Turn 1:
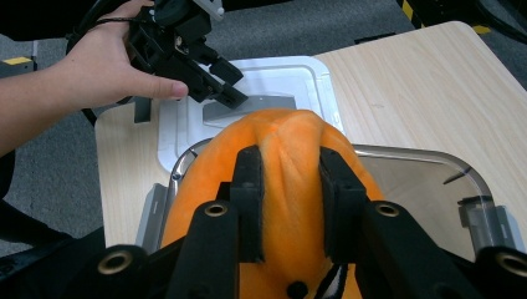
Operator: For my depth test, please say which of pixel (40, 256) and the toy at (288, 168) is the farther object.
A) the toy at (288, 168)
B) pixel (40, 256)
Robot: B
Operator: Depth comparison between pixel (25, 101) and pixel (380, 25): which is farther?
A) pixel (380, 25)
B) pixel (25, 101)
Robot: A
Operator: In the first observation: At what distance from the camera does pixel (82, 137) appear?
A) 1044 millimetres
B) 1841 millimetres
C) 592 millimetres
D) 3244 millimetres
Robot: A
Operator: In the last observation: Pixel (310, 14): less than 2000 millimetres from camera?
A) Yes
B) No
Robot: A
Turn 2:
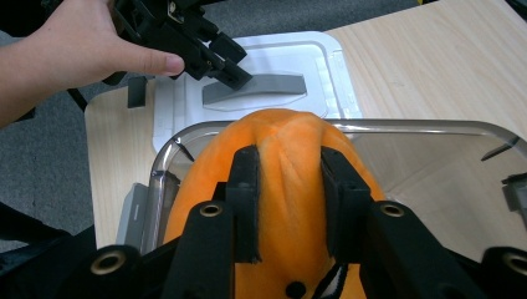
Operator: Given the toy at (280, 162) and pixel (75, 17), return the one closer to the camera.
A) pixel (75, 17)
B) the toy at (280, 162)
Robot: B
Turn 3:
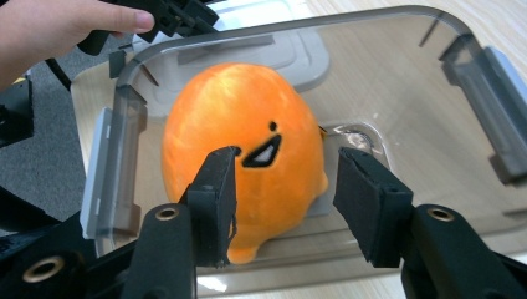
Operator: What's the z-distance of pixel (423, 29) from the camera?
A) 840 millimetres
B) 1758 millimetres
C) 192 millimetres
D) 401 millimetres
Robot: C
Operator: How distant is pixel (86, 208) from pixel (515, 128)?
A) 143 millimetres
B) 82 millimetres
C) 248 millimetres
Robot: C
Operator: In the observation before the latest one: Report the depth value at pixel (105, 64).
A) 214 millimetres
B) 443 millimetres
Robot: A
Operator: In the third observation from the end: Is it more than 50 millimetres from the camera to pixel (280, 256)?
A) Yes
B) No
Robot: A
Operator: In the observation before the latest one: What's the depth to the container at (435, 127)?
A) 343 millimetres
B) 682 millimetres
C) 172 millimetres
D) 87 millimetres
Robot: C
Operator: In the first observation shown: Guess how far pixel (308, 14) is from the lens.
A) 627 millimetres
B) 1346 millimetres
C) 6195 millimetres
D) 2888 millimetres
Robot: B
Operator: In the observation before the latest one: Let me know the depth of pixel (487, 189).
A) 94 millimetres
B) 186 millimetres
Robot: B
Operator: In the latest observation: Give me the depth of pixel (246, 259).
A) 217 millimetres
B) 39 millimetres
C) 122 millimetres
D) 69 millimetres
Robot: A
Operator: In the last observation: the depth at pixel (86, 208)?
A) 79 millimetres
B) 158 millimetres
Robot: B
